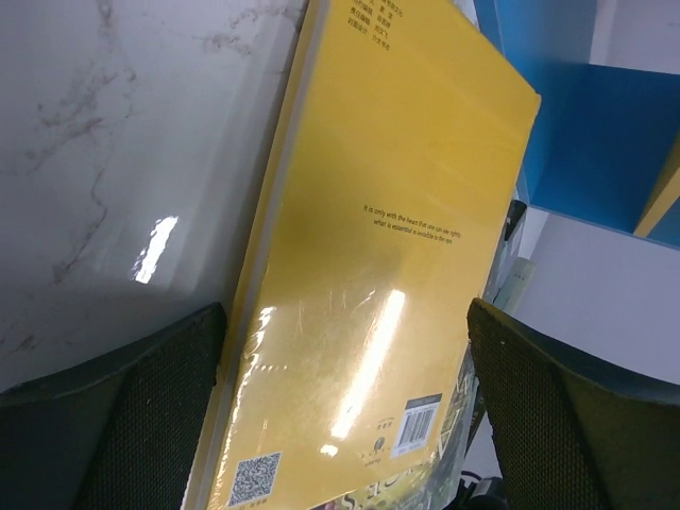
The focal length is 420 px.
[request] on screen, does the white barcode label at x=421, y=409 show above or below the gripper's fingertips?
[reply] below
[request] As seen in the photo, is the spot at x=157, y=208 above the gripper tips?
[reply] yes
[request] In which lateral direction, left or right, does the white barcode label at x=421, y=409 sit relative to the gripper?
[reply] right
